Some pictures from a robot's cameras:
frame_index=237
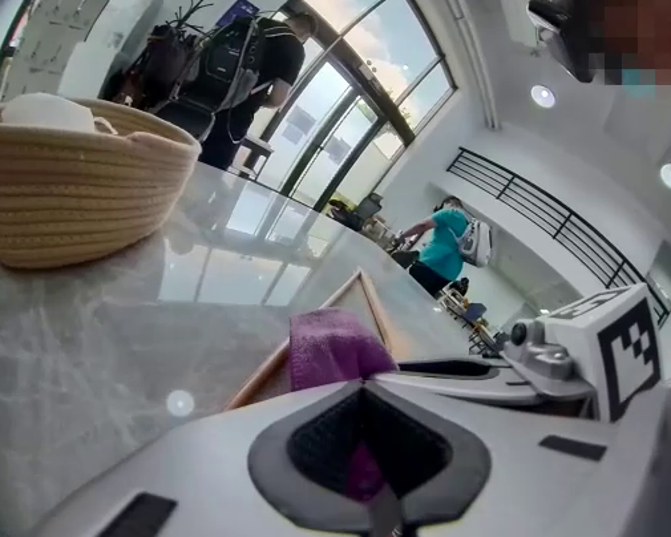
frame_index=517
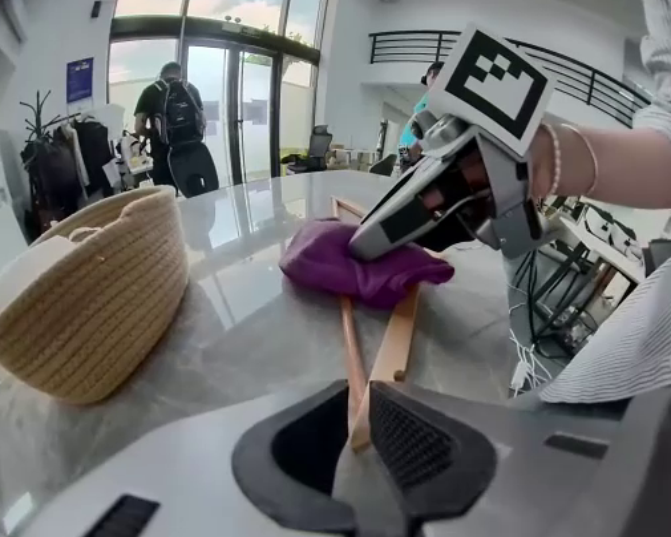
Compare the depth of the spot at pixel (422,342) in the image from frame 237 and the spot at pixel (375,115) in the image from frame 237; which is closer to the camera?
the spot at pixel (422,342) in the image from frame 237
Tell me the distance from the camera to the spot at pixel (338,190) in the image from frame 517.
0.55 meters
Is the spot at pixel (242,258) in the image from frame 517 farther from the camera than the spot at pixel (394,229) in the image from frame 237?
no
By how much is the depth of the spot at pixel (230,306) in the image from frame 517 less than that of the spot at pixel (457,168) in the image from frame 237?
4.09 meters
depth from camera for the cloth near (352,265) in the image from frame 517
0.17 meters
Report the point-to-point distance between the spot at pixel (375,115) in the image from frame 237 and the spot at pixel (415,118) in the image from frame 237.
1.06 meters
